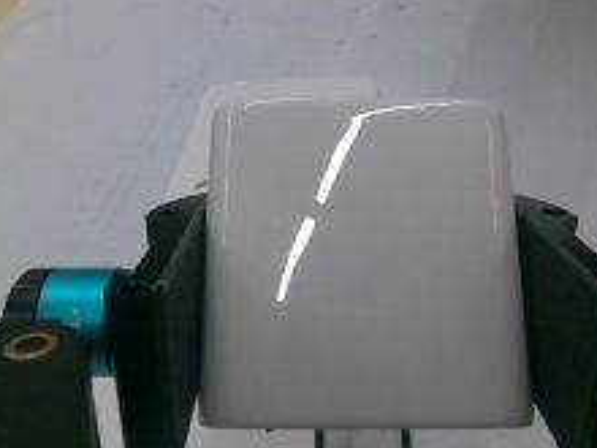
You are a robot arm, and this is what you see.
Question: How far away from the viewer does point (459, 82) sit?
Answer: 29.4 centimeters.

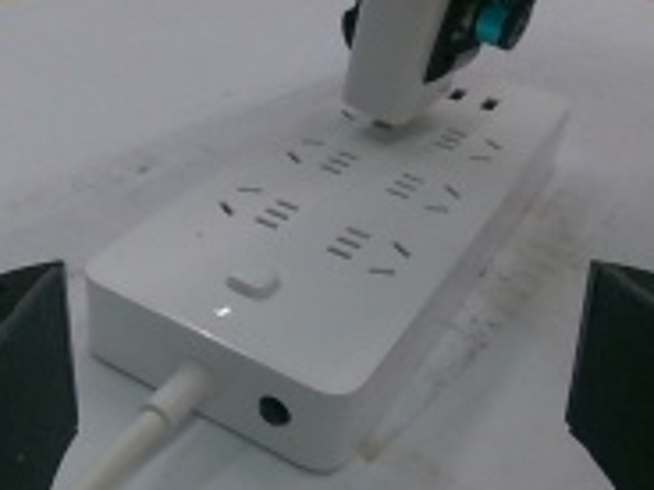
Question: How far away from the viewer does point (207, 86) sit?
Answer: 38.6 centimeters.

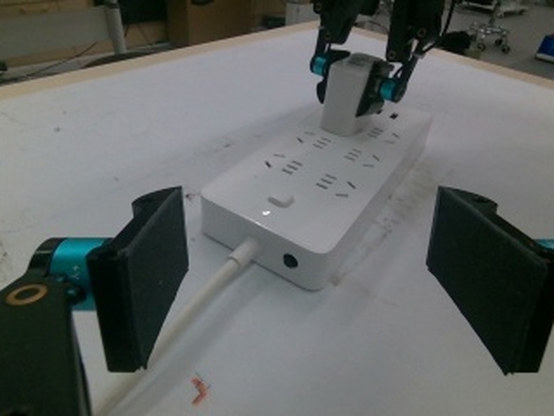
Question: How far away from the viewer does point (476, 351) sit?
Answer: 18.6 centimeters.

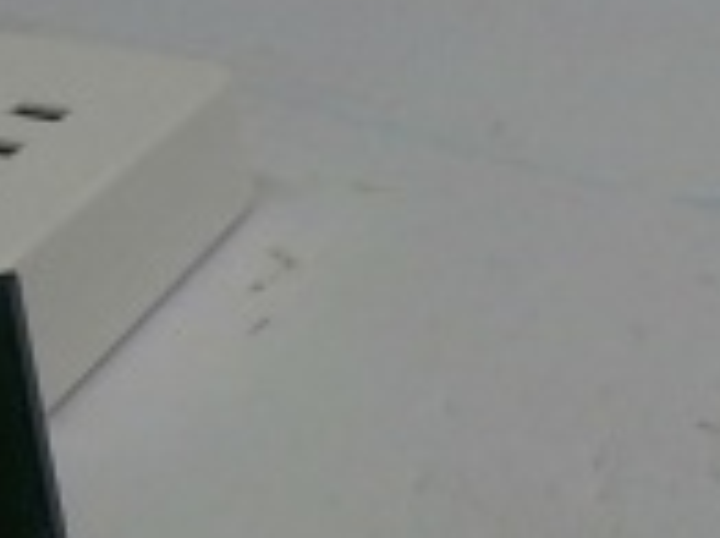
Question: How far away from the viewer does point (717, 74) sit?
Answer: 30.0 centimeters.

